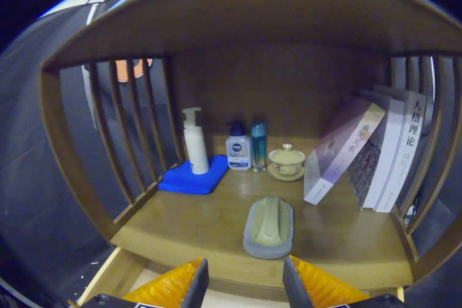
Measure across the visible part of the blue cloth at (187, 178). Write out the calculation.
Real span ≈ 16.0 cm
Edge pixels: (158, 184), (225, 172)
Span in the image = √((225 − 158)² + (184 − 172)²) = 68 px
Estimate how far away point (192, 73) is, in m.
0.38
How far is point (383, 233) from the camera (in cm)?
27.5
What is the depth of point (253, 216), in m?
0.30
